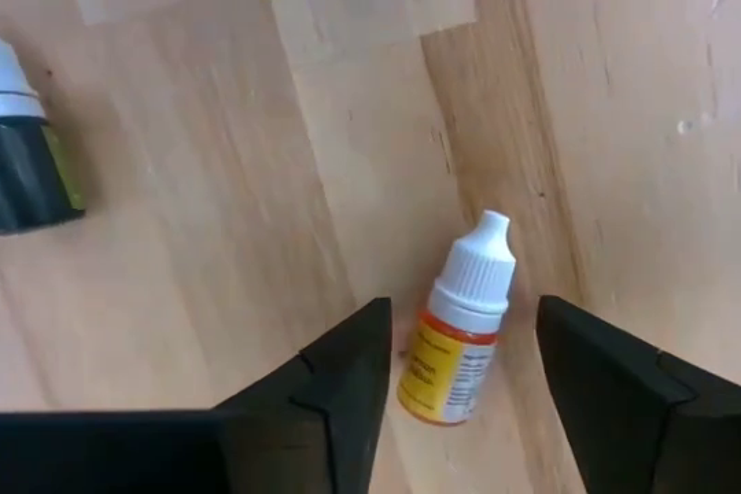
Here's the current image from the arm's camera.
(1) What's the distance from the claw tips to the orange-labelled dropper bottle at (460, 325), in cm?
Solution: 1.3 cm
